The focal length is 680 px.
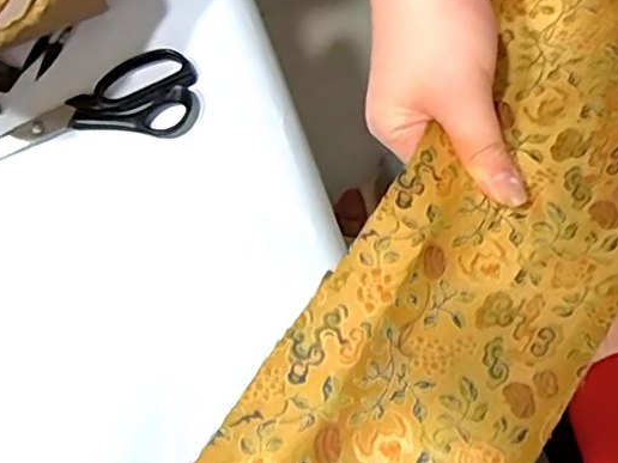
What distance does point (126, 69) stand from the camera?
1.723ft

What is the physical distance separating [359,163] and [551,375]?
956 mm

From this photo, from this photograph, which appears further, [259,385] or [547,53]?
[547,53]

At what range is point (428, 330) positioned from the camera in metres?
0.311

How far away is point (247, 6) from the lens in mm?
573

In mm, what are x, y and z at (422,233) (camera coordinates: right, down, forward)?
(53, 1, 315)

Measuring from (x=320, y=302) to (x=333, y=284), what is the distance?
10 millimetres

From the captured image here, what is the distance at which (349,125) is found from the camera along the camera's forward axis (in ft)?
4.144

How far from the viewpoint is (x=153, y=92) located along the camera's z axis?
51.8 cm

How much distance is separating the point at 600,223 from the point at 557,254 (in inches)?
0.94

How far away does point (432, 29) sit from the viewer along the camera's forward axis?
32.1cm

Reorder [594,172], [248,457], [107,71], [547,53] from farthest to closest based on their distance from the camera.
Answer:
[107,71] > [547,53] > [594,172] > [248,457]

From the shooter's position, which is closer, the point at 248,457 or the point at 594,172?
the point at 248,457

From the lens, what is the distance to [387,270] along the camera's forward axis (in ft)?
1.009

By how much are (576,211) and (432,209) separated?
0.068m

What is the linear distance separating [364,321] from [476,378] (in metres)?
0.056

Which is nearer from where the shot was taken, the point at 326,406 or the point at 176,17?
the point at 326,406

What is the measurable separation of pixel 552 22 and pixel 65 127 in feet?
1.153

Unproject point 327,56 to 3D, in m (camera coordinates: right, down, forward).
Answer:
(0.037, -0.348, 1.344)

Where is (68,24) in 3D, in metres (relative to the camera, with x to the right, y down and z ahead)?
(-0.192, -0.166, 0.541)

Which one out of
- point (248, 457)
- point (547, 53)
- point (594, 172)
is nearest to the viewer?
point (248, 457)

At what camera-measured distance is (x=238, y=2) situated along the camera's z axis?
571 mm

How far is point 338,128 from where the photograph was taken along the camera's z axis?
1268 millimetres
